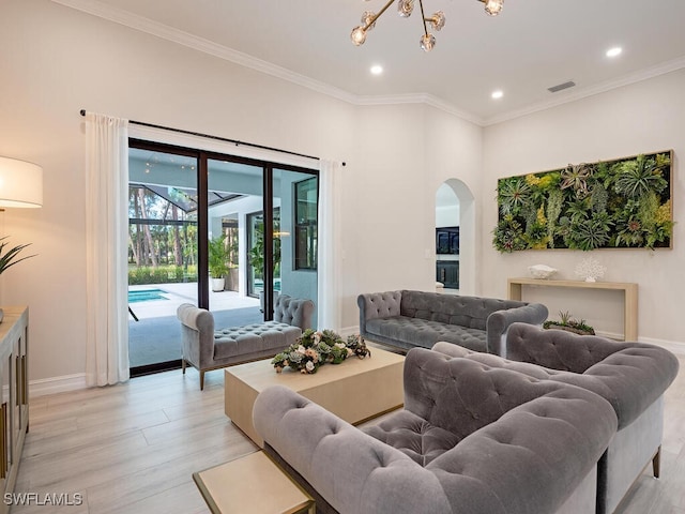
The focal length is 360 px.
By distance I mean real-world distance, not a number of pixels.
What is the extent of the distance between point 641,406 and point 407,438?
3.31ft

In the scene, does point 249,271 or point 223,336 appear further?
point 249,271

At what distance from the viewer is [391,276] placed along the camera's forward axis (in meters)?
5.60

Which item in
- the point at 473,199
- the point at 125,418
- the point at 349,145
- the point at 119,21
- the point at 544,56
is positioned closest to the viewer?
the point at 125,418

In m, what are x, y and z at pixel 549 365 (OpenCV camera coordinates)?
(1.38, 0.72, 2.38)

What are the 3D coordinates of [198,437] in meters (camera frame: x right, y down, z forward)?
(-1.02, 1.28, 2.54)

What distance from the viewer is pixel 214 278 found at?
439cm

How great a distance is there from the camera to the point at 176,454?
2.32 m

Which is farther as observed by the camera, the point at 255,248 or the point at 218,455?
the point at 255,248

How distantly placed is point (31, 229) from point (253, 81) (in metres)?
2.88

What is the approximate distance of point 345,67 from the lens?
4715mm

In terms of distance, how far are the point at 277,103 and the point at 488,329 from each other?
378 centimetres

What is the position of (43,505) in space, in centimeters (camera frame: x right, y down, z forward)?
(-156, 129, 186)

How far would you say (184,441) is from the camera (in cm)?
248

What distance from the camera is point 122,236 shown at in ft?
11.8

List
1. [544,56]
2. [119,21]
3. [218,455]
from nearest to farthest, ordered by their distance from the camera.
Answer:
[218,455], [119,21], [544,56]

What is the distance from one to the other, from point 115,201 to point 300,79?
2880 millimetres

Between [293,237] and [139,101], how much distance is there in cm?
248

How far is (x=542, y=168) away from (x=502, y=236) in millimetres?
1244

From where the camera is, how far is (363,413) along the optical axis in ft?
8.84

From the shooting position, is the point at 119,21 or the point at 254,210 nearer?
the point at 119,21

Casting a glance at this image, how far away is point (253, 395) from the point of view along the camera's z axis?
2400 mm

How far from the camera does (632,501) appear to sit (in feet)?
6.17
